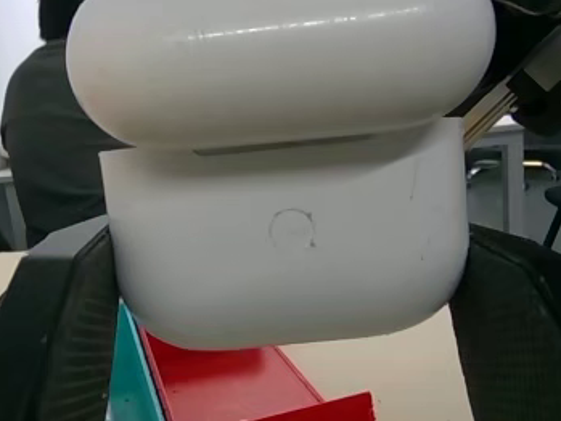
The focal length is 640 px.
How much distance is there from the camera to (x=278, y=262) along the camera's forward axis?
8.6cm

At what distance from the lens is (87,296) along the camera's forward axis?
79mm

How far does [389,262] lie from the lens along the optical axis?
8.6cm

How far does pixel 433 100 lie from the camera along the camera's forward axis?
79mm

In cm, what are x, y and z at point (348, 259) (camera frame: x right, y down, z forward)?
(0.9, 0.7, 8.6)

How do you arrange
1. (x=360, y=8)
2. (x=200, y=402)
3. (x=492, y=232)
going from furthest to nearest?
(x=200, y=402)
(x=492, y=232)
(x=360, y=8)

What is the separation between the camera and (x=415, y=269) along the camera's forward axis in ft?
0.285

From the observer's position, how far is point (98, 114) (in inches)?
3.12

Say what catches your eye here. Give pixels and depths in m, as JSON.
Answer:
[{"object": "case", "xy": [280, 188], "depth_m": 0.085}]

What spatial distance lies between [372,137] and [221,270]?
0.028 meters

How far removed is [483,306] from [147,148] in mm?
51

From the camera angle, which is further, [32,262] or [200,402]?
[200,402]

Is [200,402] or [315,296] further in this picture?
[200,402]

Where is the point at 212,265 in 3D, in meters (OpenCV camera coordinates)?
(-0.009, 0.008, 0.086)

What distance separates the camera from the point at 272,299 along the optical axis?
8.6 cm

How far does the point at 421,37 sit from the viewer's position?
2.95 inches

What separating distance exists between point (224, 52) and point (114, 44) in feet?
0.044

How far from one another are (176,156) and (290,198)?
0.017m
